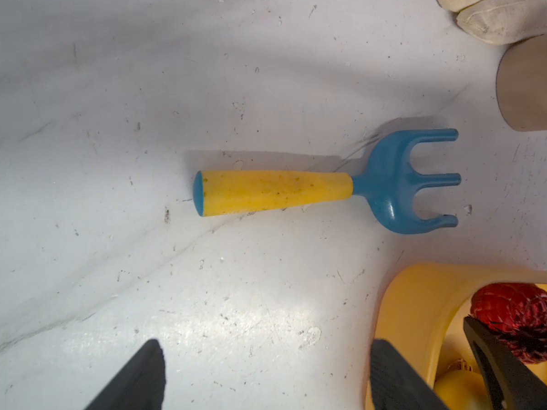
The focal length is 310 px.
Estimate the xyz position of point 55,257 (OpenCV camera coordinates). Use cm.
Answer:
(-12.1, 2.7, 17.2)

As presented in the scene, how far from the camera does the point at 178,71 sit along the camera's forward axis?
17.9 cm

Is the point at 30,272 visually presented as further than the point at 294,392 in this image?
No

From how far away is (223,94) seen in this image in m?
0.189

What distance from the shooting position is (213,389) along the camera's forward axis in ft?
0.704

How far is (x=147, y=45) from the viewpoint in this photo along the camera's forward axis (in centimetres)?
17.1

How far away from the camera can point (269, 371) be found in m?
0.227

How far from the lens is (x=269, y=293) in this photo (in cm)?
21.9

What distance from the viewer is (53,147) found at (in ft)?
0.538

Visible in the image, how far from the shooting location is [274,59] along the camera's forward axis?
0.197 m

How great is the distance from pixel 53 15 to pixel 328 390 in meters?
0.290

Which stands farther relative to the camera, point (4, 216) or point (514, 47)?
point (514, 47)

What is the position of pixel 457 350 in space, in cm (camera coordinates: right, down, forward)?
(16.7, 12.2, 28.7)

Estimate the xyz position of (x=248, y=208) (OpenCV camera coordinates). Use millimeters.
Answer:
(-15, 2, 184)

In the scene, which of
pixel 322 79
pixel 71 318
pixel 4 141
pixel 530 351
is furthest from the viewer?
pixel 530 351

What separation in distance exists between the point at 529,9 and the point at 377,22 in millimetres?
152

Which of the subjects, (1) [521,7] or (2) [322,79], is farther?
(1) [521,7]

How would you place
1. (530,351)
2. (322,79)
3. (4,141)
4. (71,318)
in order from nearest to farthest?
(4,141) → (71,318) → (322,79) → (530,351)

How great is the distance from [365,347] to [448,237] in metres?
0.114

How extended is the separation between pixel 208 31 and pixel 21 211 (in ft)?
0.462

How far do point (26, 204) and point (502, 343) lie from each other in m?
0.326

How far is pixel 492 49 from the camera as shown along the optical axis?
26.0cm

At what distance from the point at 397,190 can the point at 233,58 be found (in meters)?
0.141
